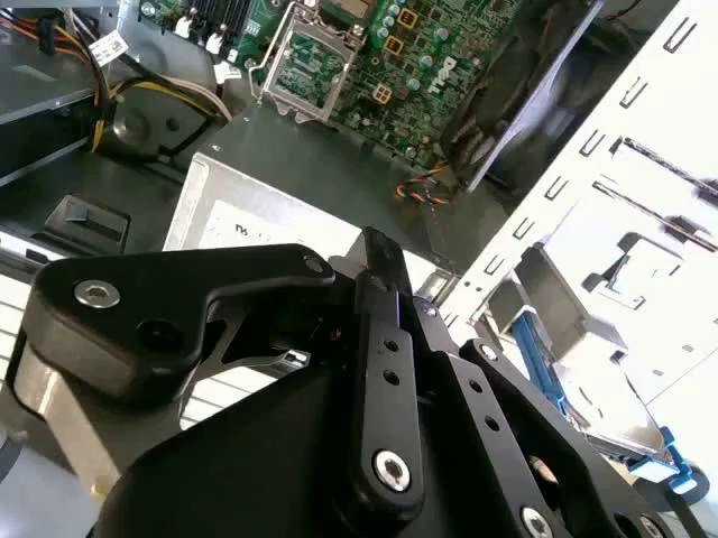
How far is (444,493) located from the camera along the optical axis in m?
0.071

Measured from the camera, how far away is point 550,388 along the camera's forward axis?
32.2 cm

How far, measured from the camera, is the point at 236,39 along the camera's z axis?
0.297 m

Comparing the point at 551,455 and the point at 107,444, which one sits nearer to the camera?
the point at 107,444

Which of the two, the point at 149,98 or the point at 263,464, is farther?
the point at 149,98

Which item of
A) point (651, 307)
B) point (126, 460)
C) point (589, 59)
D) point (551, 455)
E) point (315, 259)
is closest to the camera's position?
point (126, 460)

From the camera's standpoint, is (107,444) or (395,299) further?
(395,299)

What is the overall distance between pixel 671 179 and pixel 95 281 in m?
0.418

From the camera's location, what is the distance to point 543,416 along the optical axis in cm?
9.7

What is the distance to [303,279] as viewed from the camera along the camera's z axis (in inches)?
4.06

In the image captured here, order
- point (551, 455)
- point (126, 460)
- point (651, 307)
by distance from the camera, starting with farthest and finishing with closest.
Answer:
point (651, 307)
point (551, 455)
point (126, 460)

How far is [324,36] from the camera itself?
295 mm

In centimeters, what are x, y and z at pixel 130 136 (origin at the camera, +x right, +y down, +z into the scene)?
(-17.7, -10.3, 34.3)

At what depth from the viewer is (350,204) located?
0.781ft

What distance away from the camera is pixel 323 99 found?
0.321 meters

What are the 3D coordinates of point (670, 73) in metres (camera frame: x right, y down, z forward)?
(0.118, -0.074, 0.166)

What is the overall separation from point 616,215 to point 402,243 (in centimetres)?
24.6

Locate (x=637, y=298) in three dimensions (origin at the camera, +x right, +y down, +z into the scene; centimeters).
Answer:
(26.0, 2.8, 40.9)

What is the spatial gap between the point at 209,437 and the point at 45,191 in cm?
26.4

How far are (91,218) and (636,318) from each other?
465 mm

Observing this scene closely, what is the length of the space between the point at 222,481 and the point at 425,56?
0.304 m

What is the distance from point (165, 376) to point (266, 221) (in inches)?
6.23

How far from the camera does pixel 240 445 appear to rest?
0.064 meters
